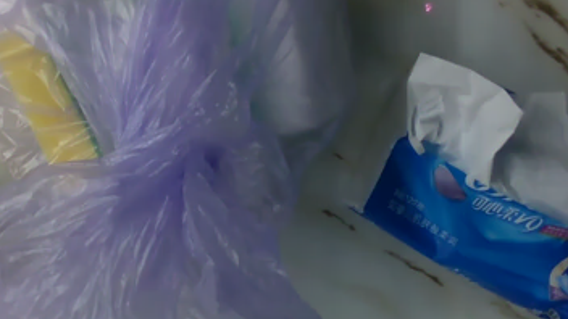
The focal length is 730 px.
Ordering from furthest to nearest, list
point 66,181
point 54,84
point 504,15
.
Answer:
point 504,15, point 54,84, point 66,181

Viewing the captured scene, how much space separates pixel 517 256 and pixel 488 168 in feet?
0.171

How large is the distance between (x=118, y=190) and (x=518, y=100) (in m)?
0.258

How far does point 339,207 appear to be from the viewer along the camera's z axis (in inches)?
16.94

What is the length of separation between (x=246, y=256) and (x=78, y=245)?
68 millimetres

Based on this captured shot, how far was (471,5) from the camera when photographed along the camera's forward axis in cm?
43.6

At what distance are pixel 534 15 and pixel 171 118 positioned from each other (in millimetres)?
252

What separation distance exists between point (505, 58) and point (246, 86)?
203 mm

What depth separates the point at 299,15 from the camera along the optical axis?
32.1 centimetres

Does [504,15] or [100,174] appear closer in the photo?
[100,174]

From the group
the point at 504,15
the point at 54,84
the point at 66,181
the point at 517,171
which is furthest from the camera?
the point at 504,15

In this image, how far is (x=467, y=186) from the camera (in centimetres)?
38.4

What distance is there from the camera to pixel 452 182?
38.5 cm

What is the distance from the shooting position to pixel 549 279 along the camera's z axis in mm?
394

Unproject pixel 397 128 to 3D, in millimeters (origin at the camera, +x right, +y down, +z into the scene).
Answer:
(65, -18, 433)

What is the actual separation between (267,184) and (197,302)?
0.185 feet

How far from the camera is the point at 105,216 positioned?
284 millimetres

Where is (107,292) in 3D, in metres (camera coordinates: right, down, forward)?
(-0.071, 0.054, 0.289)

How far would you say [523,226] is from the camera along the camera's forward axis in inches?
15.27

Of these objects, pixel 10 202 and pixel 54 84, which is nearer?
pixel 10 202

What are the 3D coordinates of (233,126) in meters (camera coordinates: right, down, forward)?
(-0.020, -0.013, 0.292)

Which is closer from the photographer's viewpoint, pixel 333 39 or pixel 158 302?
pixel 158 302

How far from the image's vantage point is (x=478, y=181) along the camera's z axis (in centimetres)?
38.2
